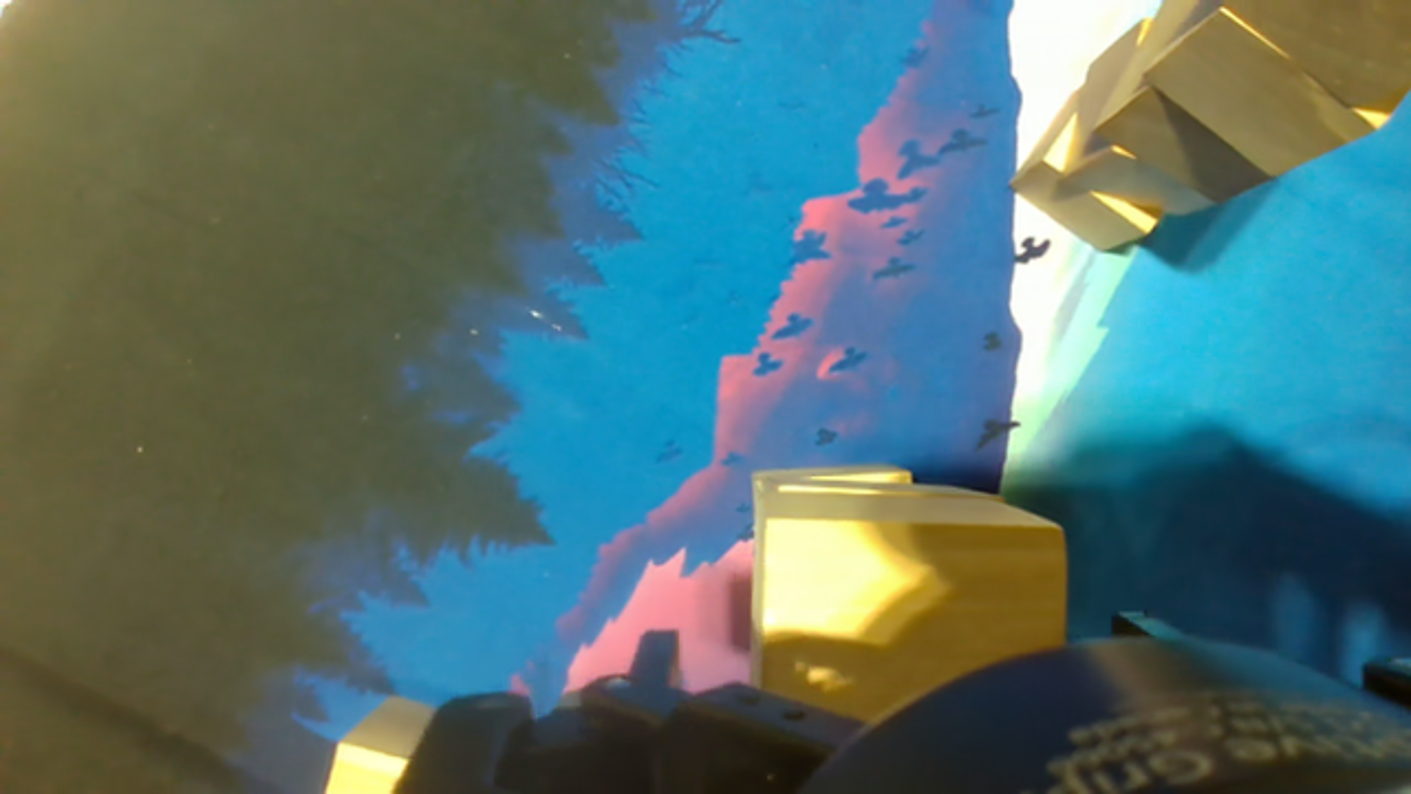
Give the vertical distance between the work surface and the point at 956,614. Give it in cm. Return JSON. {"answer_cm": 23.1}
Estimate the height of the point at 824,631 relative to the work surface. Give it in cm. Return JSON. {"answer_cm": 23.2}
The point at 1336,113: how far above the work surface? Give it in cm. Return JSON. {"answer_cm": 18.7}
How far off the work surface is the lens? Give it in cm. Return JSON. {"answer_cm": 42.7}
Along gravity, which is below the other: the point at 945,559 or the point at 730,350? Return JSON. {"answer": "point at 730,350"}
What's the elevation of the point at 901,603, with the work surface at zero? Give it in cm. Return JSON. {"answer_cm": 23.2}
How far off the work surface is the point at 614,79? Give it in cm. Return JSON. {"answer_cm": 0.0}
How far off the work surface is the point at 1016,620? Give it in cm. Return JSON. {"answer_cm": 23.1}
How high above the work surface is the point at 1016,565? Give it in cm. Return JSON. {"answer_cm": 23.2}
